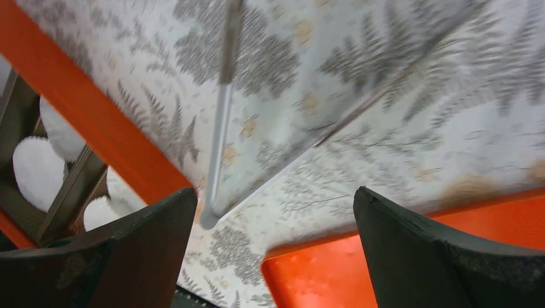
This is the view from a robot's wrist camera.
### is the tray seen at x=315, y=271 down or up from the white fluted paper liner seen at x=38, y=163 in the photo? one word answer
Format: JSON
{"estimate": "down"}

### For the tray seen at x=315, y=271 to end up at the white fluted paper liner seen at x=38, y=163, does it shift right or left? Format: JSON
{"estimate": "left"}

